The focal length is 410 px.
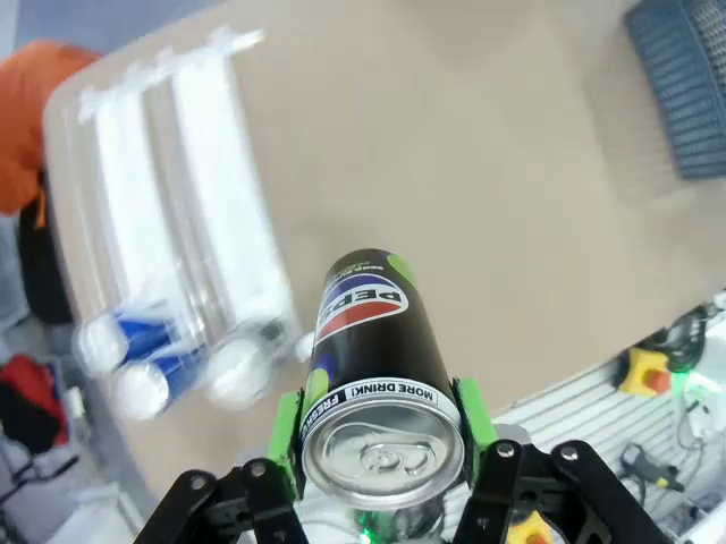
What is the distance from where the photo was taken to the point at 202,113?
42.1 centimetres

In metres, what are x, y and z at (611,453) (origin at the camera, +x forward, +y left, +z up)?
(0.651, -0.460, -0.308)

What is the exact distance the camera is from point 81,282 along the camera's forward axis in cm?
42.8

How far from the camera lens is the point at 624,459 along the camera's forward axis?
0.644 metres

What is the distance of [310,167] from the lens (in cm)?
44.0

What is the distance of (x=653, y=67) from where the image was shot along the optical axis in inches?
17.09

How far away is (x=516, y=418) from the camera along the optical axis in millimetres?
628

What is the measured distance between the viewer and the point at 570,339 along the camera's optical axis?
47.9cm

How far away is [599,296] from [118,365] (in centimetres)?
54.5

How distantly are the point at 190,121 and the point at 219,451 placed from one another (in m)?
0.400

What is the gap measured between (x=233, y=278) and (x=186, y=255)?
2.51 inches

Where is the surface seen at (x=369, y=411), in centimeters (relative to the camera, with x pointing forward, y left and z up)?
(11.3, 0.1, -3.4)

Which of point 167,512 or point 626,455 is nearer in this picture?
point 167,512

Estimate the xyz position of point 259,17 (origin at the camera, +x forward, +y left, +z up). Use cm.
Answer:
(41.7, 13.9, 34.2)

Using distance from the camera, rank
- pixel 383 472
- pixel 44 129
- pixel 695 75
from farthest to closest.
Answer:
pixel 44 129 > pixel 695 75 > pixel 383 472

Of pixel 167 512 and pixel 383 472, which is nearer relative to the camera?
pixel 167 512

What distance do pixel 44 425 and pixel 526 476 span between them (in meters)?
1.651

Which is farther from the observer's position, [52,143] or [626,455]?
[626,455]

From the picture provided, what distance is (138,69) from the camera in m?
0.408

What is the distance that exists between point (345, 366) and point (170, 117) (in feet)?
1.436

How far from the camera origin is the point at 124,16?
120.8 centimetres

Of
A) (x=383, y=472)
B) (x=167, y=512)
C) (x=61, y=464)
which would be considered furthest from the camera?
(x=61, y=464)

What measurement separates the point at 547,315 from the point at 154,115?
1.771 ft
